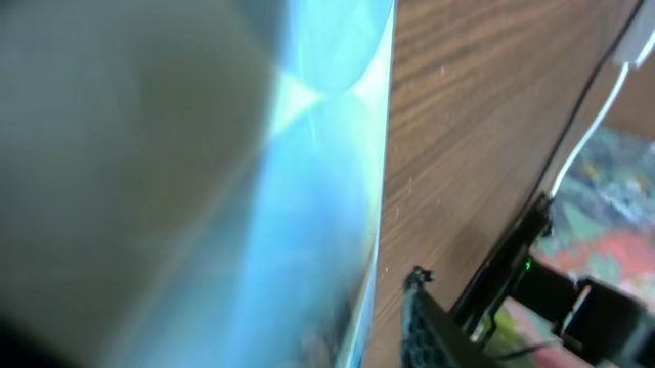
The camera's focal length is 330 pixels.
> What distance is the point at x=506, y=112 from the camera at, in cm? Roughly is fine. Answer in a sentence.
The point at x=506, y=112 appears at a camera distance of 18 cm.
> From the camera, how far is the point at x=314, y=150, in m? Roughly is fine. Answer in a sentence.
The point at x=314, y=150 has a depth from the camera of 0.07 m.
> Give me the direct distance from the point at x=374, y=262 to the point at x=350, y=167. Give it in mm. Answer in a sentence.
As the crow flies, the point at x=374, y=262 to the point at x=350, y=167 is 62 mm.
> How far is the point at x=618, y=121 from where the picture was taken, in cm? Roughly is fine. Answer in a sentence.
From the lens, the point at x=618, y=121 is about 72 cm away.
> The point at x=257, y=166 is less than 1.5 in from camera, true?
No
